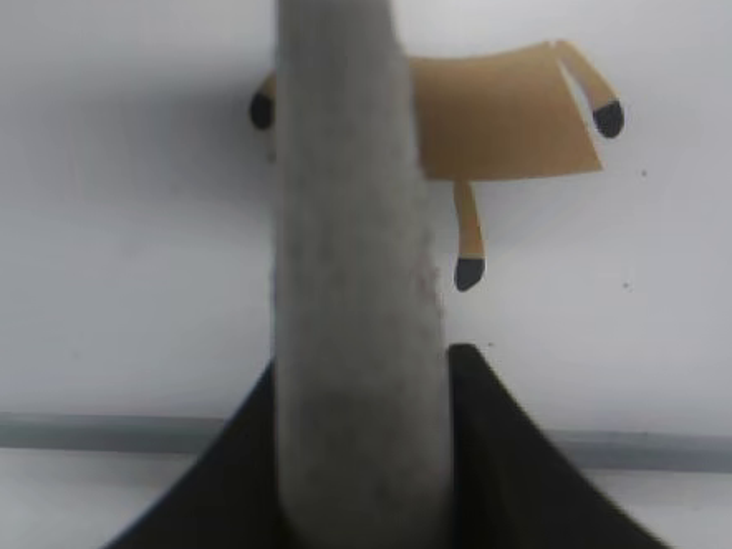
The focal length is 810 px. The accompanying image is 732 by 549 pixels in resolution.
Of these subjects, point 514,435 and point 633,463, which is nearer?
point 514,435

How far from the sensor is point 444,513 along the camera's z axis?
0.089 metres

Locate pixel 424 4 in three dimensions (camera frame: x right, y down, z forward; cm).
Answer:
(1.0, -4.7, 14.1)

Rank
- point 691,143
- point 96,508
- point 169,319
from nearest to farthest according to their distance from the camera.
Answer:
point 691,143 < point 169,319 < point 96,508

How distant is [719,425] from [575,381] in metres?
0.031

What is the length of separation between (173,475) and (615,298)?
105 mm

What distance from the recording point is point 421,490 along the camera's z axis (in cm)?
8.7

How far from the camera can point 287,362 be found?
9.2 centimetres

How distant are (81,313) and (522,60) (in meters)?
0.100

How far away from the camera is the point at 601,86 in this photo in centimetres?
14.3

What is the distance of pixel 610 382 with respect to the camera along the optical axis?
165 millimetres

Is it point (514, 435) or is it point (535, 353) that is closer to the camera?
point (514, 435)

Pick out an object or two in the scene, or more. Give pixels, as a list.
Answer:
- grey handle (350, 263)

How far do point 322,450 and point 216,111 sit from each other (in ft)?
0.274

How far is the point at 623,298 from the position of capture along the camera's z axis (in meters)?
0.158

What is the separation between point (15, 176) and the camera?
0.520 ft

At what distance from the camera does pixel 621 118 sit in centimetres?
14.5

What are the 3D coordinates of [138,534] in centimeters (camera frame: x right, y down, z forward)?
(-2.1, 2.4, 7.6)
